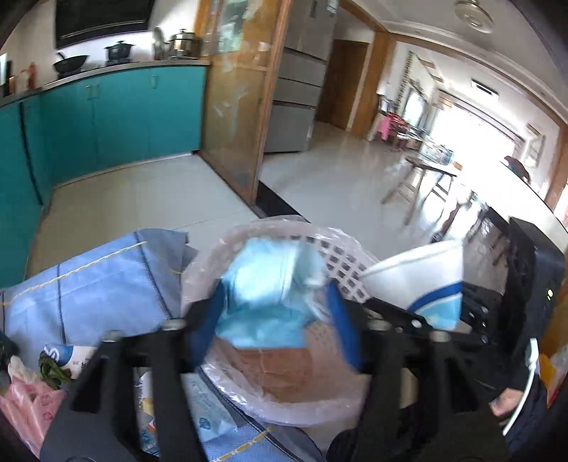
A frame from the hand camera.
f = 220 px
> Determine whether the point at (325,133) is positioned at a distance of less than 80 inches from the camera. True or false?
false
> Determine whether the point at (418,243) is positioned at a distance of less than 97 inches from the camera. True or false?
true
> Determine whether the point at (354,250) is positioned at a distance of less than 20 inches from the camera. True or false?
true
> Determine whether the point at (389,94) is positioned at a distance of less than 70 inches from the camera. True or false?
false
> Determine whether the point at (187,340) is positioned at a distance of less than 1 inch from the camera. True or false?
false
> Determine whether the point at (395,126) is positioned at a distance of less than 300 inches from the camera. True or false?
true
